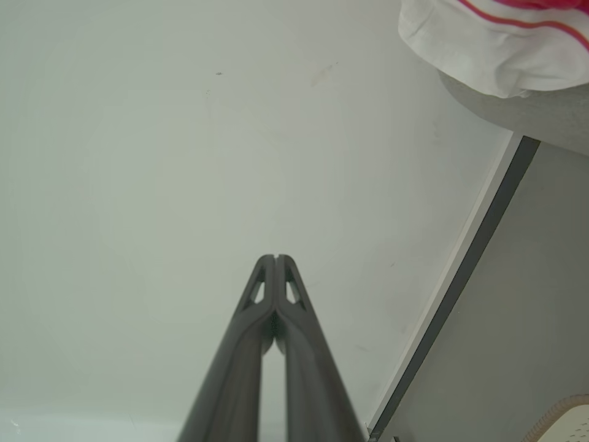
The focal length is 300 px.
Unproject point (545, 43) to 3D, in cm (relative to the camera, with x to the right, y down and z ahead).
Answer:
(14.5, -10.3, 18.1)

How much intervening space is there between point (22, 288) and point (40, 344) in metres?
0.185

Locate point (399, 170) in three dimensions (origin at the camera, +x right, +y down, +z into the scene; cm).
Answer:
(19.2, -9.2, 57.2)

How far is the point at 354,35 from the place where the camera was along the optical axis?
1.551ft

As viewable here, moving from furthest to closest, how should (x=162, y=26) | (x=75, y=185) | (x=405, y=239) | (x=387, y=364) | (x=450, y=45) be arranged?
(x=387, y=364)
(x=405, y=239)
(x=75, y=185)
(x=162, y=26)
(x=450, y=45)

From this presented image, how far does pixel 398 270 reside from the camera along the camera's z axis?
0.674 m

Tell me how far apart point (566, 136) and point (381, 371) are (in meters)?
0.757

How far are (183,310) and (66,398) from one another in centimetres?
52.3

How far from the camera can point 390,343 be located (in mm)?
778

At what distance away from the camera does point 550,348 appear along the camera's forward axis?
0.501 m

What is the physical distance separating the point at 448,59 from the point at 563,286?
0.481 metres

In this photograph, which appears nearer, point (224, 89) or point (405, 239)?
point (224, 89)

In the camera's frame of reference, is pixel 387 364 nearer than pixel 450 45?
No

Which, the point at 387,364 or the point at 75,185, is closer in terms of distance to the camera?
the point at 75,185

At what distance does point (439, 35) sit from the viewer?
22.5cm

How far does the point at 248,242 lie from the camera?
61.8 centimetres

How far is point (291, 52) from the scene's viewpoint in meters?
0.476

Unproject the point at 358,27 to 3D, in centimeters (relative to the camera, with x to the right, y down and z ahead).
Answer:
(9.4, -28.6, 46.8)

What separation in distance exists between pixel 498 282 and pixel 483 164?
0.248 meters

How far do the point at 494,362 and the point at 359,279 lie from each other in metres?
0.320

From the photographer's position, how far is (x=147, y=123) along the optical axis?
50.4 centimetres

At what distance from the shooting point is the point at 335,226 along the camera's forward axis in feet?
2.017

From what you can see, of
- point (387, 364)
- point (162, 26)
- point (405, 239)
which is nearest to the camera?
point (162, 26)
